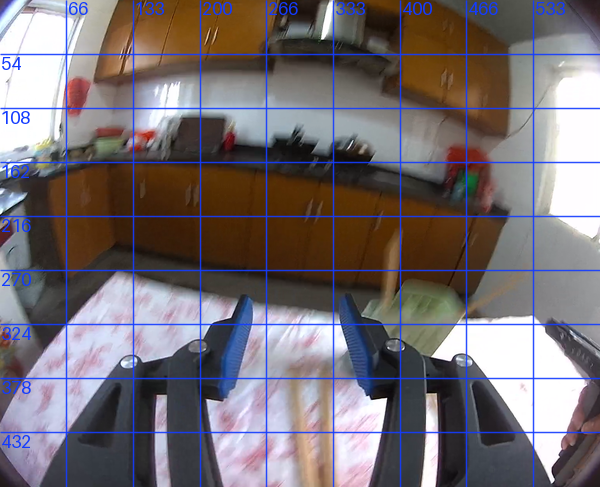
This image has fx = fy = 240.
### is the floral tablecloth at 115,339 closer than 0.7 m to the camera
yes

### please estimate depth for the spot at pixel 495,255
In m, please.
It's 1.49 m away.

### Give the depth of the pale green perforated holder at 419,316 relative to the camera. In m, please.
0.26 m from the camera.

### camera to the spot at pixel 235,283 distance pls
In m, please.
I'd say 1.54 m.

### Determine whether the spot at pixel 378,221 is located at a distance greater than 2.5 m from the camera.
no

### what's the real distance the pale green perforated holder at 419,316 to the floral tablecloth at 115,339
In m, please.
Approximately 0.45 m.

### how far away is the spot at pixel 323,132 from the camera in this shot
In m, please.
That's 1.75 m.

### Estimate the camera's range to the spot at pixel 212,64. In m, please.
It's roughly 1.30 m from the lens.

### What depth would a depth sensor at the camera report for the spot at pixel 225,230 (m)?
The camera is 1.48 m from the spot at pixel 225,230.

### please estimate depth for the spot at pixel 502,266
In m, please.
Around 1.39 m.

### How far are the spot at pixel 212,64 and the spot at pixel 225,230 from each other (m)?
About 1.25 m apart.

